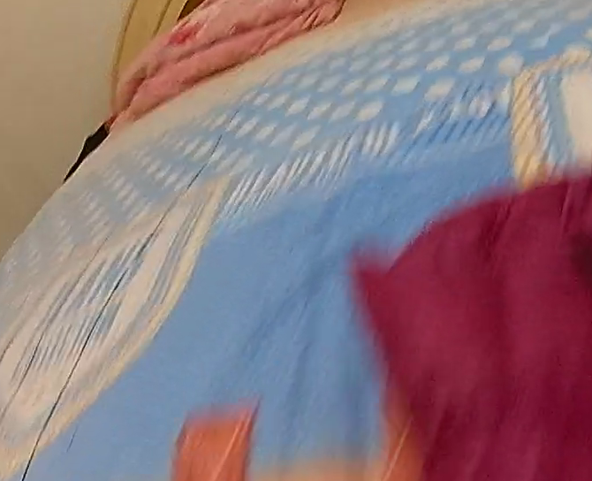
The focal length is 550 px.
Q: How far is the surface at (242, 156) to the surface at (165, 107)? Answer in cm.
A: 63.9
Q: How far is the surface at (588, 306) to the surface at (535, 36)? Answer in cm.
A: 48.0
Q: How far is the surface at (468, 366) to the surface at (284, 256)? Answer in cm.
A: 21.4
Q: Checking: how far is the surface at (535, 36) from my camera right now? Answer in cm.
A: 55.1
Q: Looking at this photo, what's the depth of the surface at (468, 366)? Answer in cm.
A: 18.2
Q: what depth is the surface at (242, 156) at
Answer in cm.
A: 62.5
